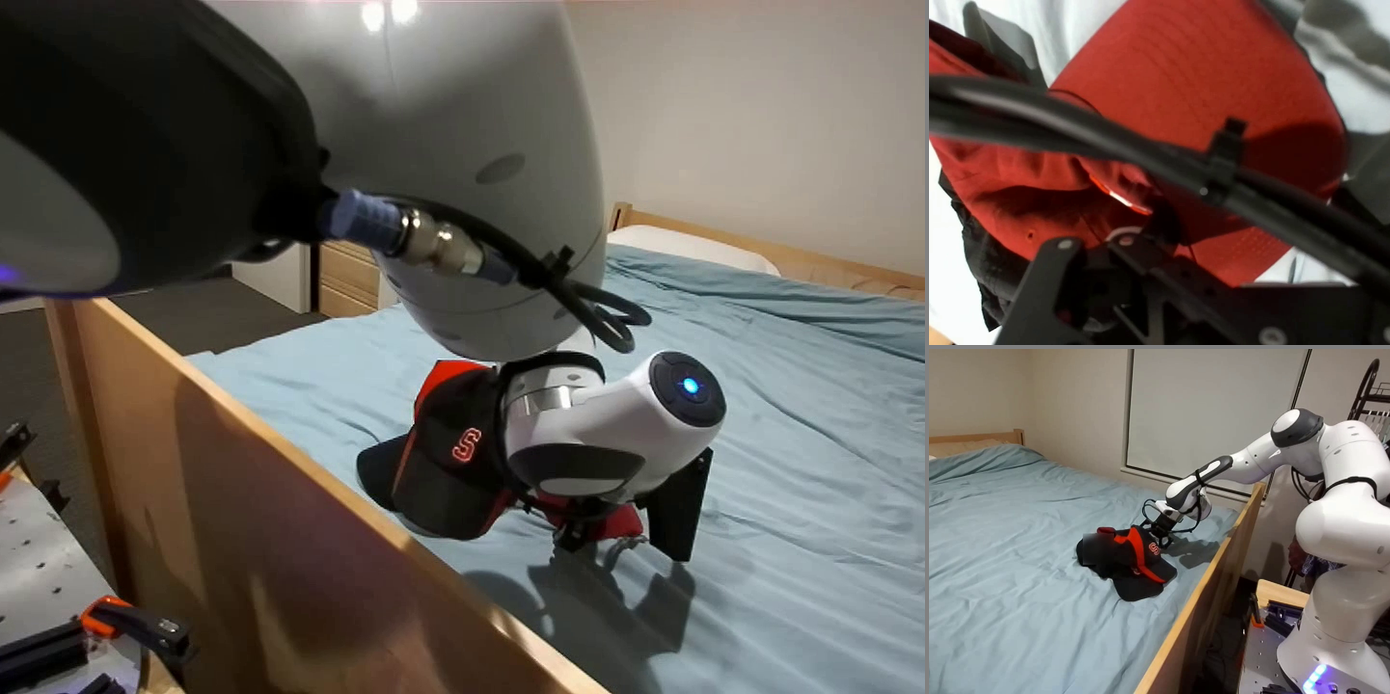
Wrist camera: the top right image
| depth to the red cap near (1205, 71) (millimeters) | 124 |
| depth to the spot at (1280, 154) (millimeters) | 129 |
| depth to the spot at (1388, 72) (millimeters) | 115 |
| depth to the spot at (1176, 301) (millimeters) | 85 |
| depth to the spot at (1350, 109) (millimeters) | 128 |
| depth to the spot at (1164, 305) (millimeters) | 92 |
